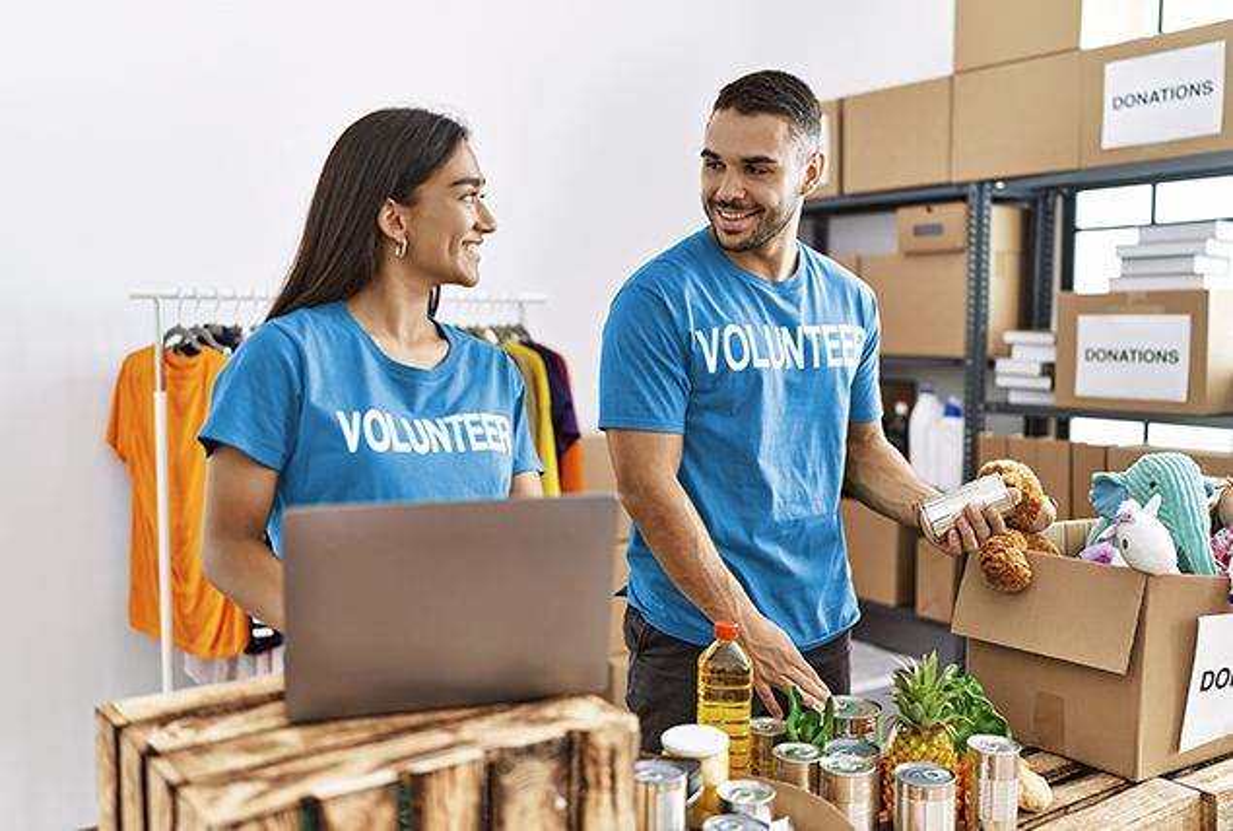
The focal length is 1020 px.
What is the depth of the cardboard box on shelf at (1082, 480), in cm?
286.0
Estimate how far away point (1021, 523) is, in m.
1.41
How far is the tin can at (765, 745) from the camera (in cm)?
115.3
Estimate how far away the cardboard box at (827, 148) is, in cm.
362.1
